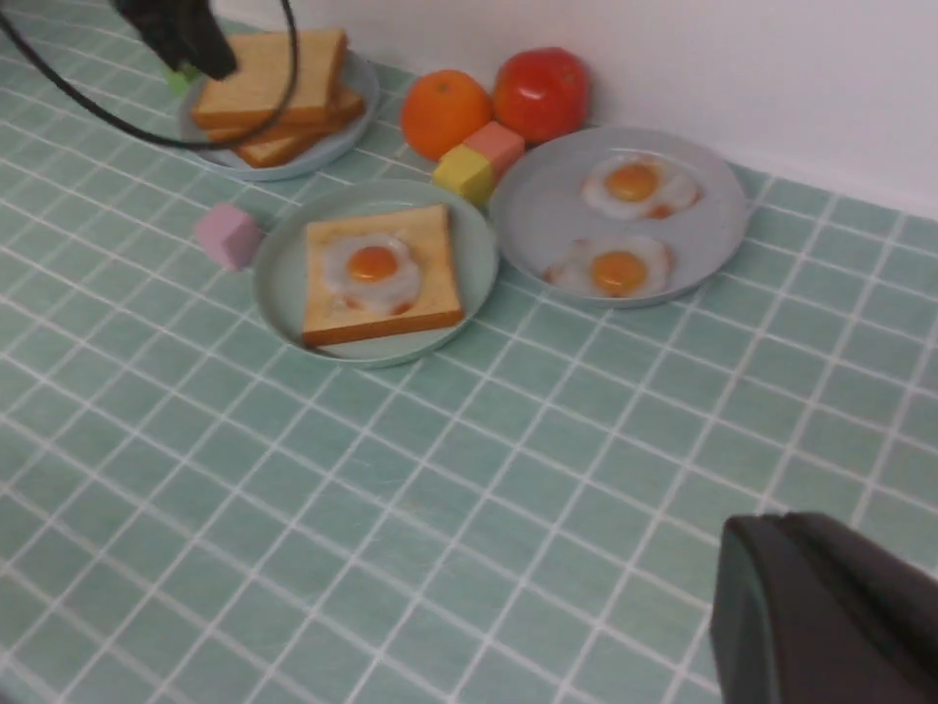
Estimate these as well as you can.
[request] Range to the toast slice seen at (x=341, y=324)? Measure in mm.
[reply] 630 millimeters or so.
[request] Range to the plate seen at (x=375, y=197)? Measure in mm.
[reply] 723 millimeters or so.
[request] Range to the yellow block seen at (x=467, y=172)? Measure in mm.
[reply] 689 millimeters or so.
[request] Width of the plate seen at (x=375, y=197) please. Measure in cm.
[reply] It measures about 18.4 centimeters.
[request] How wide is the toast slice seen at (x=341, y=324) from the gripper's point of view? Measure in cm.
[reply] Something like 10.9 centimeters.
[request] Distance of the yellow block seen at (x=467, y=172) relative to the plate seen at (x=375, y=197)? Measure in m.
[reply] Close to 0.082 meters.
